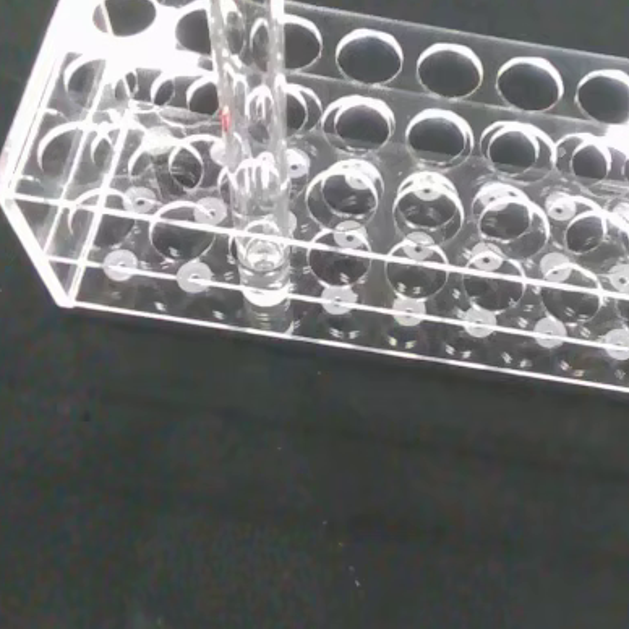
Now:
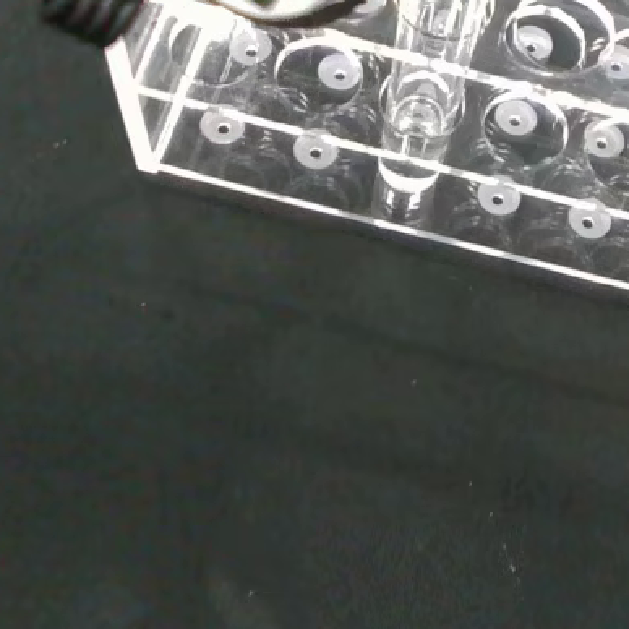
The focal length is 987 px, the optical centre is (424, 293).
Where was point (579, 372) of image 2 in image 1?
[404, 430]
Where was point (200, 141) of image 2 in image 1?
[105, 281]
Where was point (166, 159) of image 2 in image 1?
[79, 298]
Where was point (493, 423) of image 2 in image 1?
[339, 476]
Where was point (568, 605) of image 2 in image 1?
[398, 606]
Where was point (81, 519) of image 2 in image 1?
[31, 578]
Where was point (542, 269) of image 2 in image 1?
[374, 353]
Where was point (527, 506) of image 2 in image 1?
[367, 536]
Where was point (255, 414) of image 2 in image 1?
[157, 487]
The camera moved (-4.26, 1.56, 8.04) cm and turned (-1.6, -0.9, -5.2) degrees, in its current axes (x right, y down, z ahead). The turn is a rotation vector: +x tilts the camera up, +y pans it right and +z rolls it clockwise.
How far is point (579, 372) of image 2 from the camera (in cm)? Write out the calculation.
Same point in image 1: (404, 430)
Lens distortion: small
With the camera's turn undone = (404, 430) rotated by (1.6, 0.9, 5.2) degrees = (408, 400)
Parallax in x = 408 - 579 = -171 px
Pixels from centre = 408 - 424 = -16 px
Depth = (focal length · move right - pixels from centre · move ahead) / parallax = (987 · (-4.26) - (-16) · 8.04) / (-171) = (-4204.62 - (-128.64)) / (-171) = -4075.98 / (-171) = 23.8 cm
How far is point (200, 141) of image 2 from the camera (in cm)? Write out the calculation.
Same point in image 1: (105, 281)
Lens distortion: small
With the camera's turn undone = (105, 281) rotated by (1.6, 0.9, 5.2) degrees = (125, 226)
Parallax in y = 226 - 141 = 85 px
Pixels from centre = 226 - 293 = -67 px
Depth = (focal length · move down - pixels from centre · move ahead) / parallax = (987 · 1.56 - (-67) · 8.04) / 85 = (1539.72 - (-538.68)) / 85 = 2078.4 / 85 = 24.5 cm
